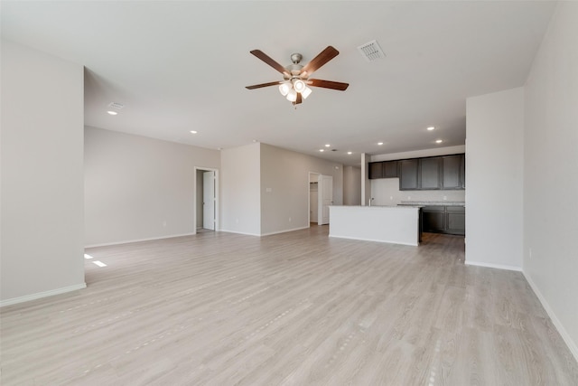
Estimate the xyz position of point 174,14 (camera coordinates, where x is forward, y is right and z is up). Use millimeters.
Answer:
(2105, -995, 1550)

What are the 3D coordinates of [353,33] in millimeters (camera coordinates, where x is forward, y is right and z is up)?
(2312, 618, 1521)

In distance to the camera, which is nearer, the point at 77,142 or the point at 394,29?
the point at 394,29

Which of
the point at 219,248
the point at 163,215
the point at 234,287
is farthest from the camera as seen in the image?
the point at 163,215

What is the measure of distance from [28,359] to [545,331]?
3.97 m

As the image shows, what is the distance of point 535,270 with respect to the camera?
9.40ft

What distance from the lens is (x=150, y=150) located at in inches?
252

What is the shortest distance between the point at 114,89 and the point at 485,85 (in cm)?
536

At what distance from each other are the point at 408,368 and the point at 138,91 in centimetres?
453

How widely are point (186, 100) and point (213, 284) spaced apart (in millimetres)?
2892

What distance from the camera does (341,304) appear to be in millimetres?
2523

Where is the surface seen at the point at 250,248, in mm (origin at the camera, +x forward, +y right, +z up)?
(5297, -841, -1207)

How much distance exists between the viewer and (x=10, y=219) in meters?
2.46

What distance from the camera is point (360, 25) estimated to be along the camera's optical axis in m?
2.21

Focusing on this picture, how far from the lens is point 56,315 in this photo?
90.9 inches

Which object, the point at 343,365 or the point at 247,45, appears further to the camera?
the point at 247,45

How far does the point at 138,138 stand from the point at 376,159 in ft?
24.8

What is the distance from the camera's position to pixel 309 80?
2656mm

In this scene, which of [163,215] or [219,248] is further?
[163,215]

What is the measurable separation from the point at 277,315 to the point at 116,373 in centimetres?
125

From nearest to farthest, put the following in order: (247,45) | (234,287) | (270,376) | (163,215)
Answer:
(270,376), (247,45), (234,287), (163,215)

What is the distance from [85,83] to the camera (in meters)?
3.36

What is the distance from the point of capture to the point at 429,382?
1.46m
